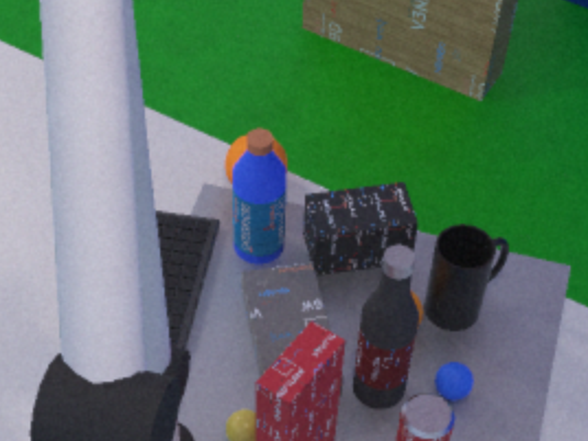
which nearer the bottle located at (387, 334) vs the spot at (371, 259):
The bottle located at (387, 334).
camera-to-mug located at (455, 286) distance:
4.3 feet.
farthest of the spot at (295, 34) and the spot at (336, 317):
The spot at (295, 34).
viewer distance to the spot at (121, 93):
2.1 feet.
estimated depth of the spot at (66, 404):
2.0 feet.
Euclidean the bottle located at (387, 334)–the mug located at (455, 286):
0.5 feet.
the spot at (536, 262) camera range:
4.8 feet.
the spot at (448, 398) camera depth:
4.3 feet.
